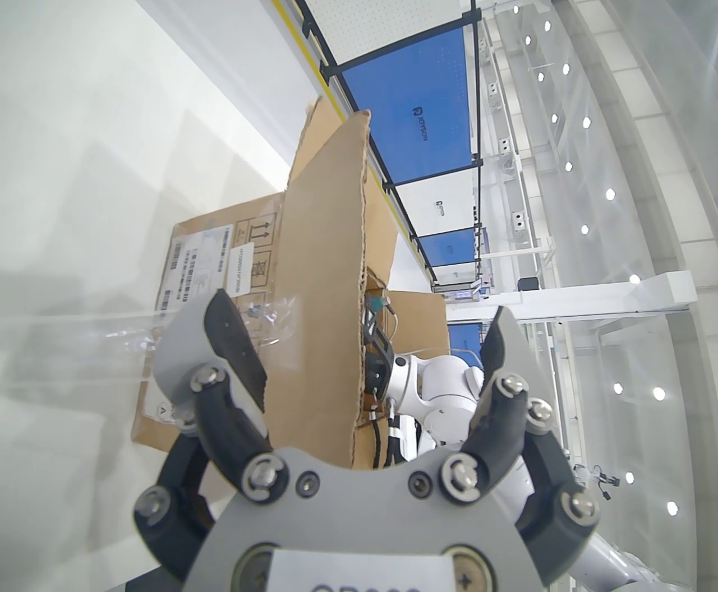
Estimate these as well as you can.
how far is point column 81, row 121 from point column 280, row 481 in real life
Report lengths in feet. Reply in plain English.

About 1.2 ft, straight-line.

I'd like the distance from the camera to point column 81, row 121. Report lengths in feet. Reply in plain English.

It's roughly 0.7 ft from the lens.

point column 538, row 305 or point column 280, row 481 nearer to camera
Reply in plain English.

Looks like point column 280, row 481.

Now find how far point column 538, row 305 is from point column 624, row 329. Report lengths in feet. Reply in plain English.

It's about 7.4 ft.

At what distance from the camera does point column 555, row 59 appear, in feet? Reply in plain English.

About 18.8 ft from the camera.

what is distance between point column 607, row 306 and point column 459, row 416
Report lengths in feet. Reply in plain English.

That's roughly 24.8 ft.

